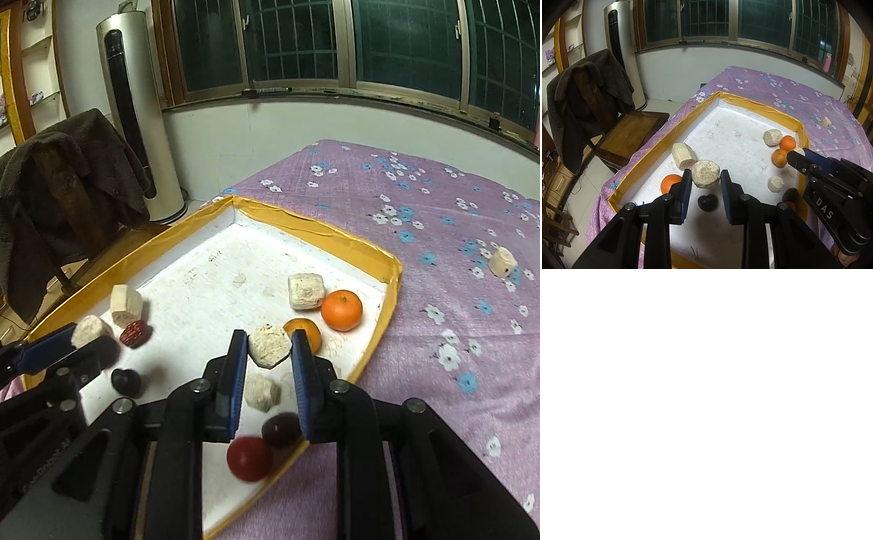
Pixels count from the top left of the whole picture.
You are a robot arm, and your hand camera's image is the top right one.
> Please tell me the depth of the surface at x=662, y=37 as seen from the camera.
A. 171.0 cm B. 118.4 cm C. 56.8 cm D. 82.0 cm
B.
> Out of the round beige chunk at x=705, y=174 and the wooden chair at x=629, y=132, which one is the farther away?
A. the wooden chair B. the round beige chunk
A.
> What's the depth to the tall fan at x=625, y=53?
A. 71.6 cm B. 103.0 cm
B.
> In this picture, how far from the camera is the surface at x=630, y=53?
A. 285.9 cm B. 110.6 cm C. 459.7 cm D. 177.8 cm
B.
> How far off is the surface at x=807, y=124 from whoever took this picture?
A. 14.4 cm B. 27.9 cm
B.
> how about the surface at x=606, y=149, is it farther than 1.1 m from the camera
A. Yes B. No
B.
